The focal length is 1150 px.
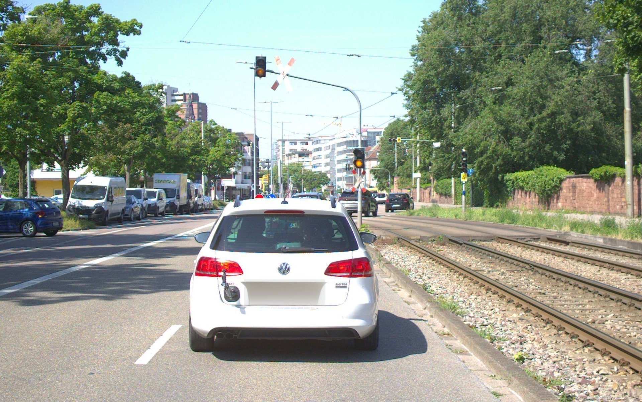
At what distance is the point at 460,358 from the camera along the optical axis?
34.3 ft

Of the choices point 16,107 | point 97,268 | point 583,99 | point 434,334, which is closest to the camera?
point 434,334

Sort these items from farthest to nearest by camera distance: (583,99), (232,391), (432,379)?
(583,99), (432,379), (232,391)

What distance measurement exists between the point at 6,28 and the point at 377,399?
96.1 ft

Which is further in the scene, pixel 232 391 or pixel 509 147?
pixel 509 147

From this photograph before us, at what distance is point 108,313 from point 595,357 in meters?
6.13

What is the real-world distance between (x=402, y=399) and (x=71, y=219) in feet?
114

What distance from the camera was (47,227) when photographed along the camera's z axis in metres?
42.3

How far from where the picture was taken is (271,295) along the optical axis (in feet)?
31.5

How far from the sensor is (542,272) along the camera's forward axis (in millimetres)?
21801

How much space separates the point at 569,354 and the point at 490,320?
8.91 feet

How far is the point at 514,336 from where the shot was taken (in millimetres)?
12086

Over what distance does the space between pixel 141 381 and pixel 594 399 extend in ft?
11.5

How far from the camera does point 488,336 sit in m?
11.4

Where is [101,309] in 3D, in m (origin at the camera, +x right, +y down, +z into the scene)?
(-2.79, 1.43, 14.71)

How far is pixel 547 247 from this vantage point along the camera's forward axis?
29683 millimetres

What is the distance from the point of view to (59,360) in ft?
33.9

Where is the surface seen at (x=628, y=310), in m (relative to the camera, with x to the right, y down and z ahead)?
(4.07, 1.49, 15.08)

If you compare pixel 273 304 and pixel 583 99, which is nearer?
pixel 273 304

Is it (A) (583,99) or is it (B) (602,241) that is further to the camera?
(A) (583,99)

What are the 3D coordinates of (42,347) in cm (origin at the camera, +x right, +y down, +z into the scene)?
(-267, 144, 1107)

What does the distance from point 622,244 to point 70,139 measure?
38.0 meters

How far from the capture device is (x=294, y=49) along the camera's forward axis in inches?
1646
